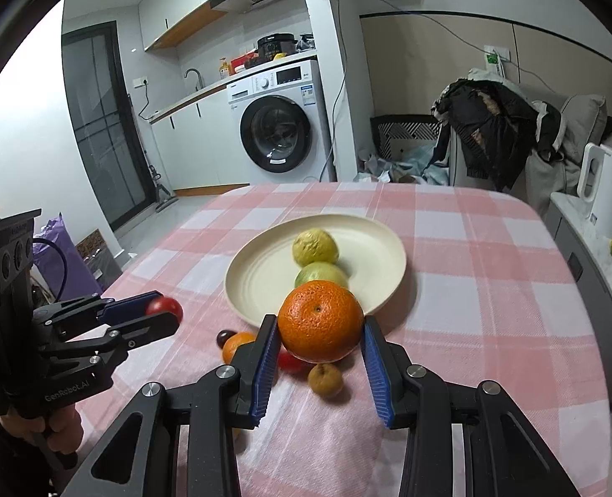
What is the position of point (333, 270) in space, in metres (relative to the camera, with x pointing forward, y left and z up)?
(0.215, -0.023, -0.019)

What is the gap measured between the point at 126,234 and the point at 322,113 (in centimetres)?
214.1

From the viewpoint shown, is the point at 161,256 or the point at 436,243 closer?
the point at 436,243

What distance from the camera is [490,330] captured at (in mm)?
171

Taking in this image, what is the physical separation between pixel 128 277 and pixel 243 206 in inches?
10.69

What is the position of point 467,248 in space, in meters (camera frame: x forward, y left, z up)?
(0.268, -0.195, 0.003)

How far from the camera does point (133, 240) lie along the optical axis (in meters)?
1.928

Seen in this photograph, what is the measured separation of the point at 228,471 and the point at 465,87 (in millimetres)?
1236

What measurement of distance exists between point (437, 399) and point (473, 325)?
16.7cm

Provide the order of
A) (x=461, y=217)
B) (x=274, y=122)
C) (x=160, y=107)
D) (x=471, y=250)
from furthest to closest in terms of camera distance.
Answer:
1. (x=160, y=107)
2. (x=274, y=122)
3. (x=461, y=217)
4. (x=471, y=250)

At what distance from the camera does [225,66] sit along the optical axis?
1.883 metres

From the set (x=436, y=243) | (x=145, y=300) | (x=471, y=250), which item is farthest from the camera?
(x=436, y=243)

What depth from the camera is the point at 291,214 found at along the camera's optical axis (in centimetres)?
43.5

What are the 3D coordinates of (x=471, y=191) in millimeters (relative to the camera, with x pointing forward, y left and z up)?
(388, -297, 108)

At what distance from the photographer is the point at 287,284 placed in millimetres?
280

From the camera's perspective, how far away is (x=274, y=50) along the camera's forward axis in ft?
4.677

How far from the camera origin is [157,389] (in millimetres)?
62

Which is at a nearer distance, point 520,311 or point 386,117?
point 520,311

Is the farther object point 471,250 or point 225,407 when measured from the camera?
point 471,250

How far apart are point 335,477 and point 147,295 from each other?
187mm

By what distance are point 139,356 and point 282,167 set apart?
1439 millimetres

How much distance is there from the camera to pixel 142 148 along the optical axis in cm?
218.9

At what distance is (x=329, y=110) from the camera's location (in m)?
1.268
